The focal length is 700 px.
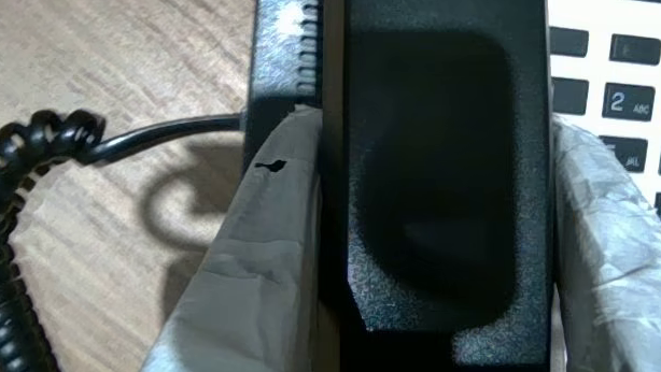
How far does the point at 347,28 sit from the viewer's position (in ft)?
0.32

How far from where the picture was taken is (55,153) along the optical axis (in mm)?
220

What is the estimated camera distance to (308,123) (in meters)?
0.11

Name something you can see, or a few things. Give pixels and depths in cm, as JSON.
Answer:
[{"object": "phone handset", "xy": [436, 98], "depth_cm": 9.5}, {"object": "keypad", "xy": [656, 55], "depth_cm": 19.2}]

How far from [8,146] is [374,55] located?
6.21 inches

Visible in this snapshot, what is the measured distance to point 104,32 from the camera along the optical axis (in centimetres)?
23.2

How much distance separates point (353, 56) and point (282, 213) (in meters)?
0.02

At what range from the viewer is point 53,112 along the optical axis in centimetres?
22.0

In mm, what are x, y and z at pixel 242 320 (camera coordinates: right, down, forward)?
(-9, 14, 73)

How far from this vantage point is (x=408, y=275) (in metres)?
0.09

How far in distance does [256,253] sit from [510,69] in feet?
0.14

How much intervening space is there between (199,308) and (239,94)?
166 mm

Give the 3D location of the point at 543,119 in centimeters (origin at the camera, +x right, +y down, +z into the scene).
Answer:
(2.9, -0.9, 9.5)

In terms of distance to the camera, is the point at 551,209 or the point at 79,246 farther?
the point at 79,246

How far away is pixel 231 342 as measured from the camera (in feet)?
0.23

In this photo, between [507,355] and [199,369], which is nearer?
[199,369]

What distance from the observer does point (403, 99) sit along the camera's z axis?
9.5 centimetres

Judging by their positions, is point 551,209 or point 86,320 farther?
point 86,320
